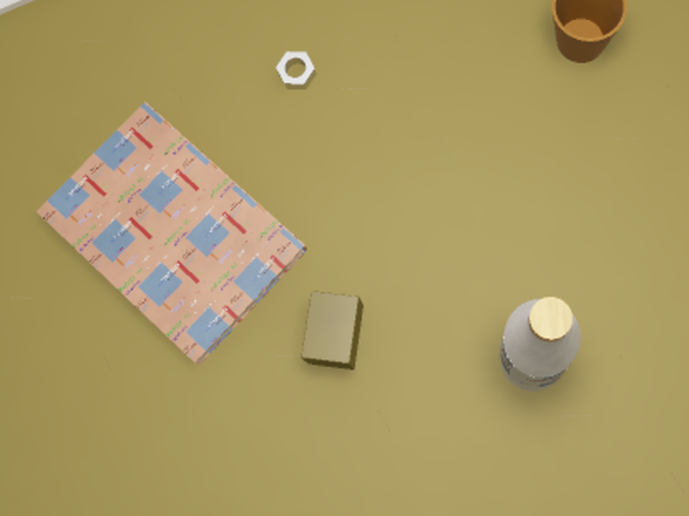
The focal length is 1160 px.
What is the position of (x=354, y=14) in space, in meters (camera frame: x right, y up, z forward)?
(0.010, 0.240, 1.130)

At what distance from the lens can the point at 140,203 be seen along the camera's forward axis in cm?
109.1

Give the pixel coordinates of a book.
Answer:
[171,233]

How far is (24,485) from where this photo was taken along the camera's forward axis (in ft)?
3.499

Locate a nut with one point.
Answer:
[296,60]

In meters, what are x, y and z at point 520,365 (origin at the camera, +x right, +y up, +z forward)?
(0.138, -0.084, 0.905)

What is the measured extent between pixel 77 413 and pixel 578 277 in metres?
0.475

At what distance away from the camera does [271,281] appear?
106.3 centimetres

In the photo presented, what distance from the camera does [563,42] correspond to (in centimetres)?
105.5

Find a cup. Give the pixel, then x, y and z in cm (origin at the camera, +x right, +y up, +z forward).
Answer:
(586, 15), at (23.2, 23.2, 109.4)

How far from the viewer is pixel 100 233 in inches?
42.88

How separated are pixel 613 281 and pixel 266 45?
0.404 m

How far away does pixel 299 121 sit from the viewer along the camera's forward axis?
1112mm

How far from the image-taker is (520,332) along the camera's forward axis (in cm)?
88.1

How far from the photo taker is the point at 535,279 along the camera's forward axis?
105.8 cm
